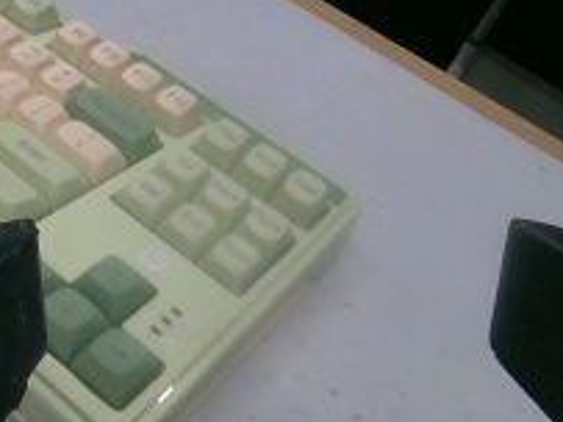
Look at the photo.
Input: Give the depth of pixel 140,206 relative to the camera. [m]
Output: 0.205 metres.
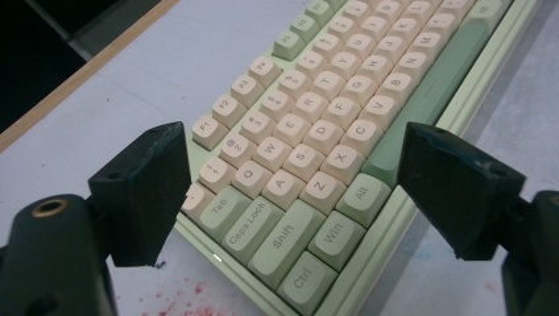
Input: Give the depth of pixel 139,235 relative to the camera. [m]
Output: 0.072 metres.
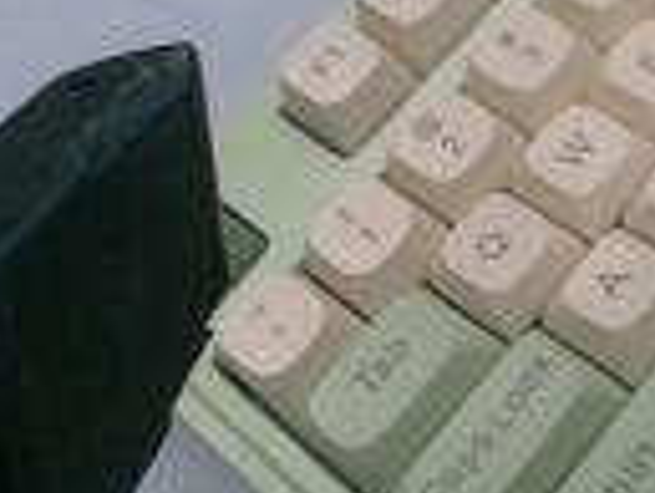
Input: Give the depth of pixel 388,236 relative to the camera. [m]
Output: 0.165 metres.
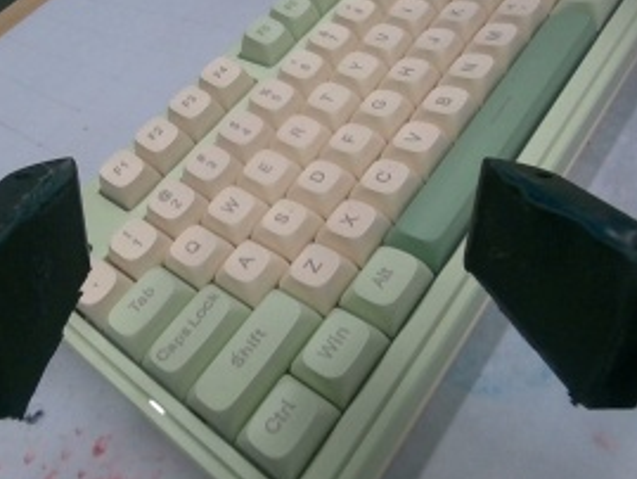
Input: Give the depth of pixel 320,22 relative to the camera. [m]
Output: 0.224 metres.
